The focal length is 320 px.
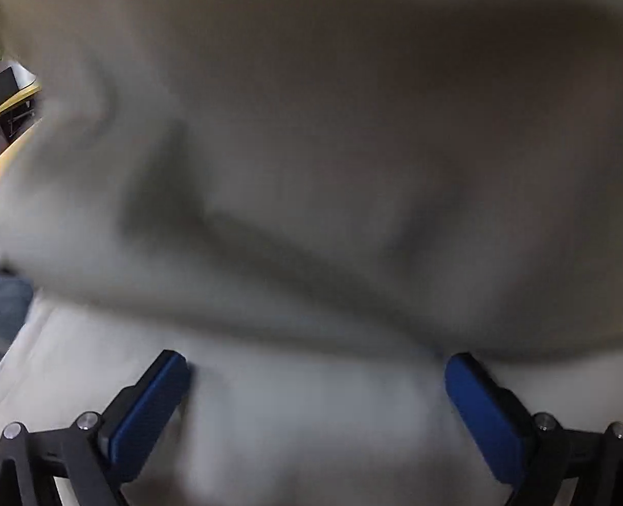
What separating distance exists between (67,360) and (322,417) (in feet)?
0.341

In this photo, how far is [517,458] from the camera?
0.050 metres

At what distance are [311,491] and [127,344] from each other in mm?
83

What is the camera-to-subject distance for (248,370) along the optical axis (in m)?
0.094

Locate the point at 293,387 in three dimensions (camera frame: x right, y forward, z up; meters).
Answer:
(-0.006, 0.090, -0.041)

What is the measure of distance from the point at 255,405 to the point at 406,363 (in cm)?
5.0

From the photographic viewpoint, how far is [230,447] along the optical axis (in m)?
0.077

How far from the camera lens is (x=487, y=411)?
0.070 m

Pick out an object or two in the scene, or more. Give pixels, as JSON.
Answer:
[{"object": "beige-grey garment", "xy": [328, 170]}]

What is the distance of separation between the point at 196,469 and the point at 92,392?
0.051 metres

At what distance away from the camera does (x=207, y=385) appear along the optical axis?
9.1cm

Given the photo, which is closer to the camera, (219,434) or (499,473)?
(499,473)

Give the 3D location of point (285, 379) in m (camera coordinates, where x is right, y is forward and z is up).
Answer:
(-0.008, 0.092, -0.039)

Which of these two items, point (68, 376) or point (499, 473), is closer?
point (499, 473)

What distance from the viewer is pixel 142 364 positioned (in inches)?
3.75

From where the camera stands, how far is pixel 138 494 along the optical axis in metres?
0.065

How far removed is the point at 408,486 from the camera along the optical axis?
0.068 meters
